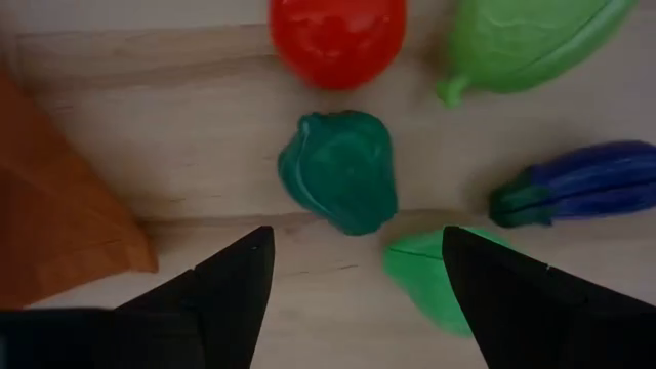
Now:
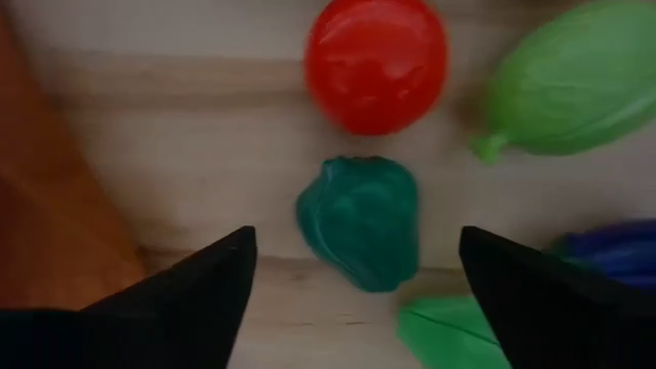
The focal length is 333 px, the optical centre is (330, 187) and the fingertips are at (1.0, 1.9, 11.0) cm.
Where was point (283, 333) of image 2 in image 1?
[283, 283]
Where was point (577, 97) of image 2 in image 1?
[526, 35]
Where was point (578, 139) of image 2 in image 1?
[532, 75]
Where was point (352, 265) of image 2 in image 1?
[337, 214]
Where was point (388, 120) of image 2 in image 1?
[355, 73]
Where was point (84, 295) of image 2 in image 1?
[91, 267]
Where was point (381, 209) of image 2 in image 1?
[355, 157]
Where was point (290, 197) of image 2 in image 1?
[271, 156]
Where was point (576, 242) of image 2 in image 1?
[536, 172]
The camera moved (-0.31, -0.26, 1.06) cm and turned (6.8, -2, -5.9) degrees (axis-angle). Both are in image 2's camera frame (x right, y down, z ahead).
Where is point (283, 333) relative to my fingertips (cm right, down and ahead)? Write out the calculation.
Same point in image 1: (283, 283)
Lens distortion: small, but the point shifts too little to triangulate reliably
Estimated depth ≈ 16.7 cm
Right of the camera = (x - centre x) * depth / focal length = (283 - 330) * 16.7 / 333 = -2.4 cm
Down from the camera = (y - centre y) * depth / focal length = (333 - 187) * 16.7 / 333 = 7.3 cm
From the fingertips = (right, down, depth) - fingertips = (-2.4, 7.3, 16.7) - (1.0, 1.9, 11.0) = (-3.4, 5.4, 5.7) cm
If I closed now, would that point be between the fingertips? no
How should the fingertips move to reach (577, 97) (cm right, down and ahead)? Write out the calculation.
Same point in image 1: (526, 35)
Lens distortion: small
Corrected for the turn = (526, 35) rotated by (-6.8, 2, 5.9) degrees = (546, 98)
Disparity in x = 546 - 577 = -31 px
Pixels from centre = 546 - 330 = 216 px
Depth = (focal length * move right - pixels from centre * move ahead) / disparity = (333 * (-0.31) - 216 * 1.06) / (-31) = (-103.23 - 228.96) / (-31) = -332.19 / (-31) = 10.7 cm
Right of the camera ≈ 8.1 cm
Down from the camera ≈ -2.9 cm
From the fingertips = (right, down, depth) - fingertips = (8.1, -2.9, 10.7) - (1.0, 1.9, 11.0) = (7.1, -4.8, -0.3) cm
If I closed now, would that point be between the fingertips? no
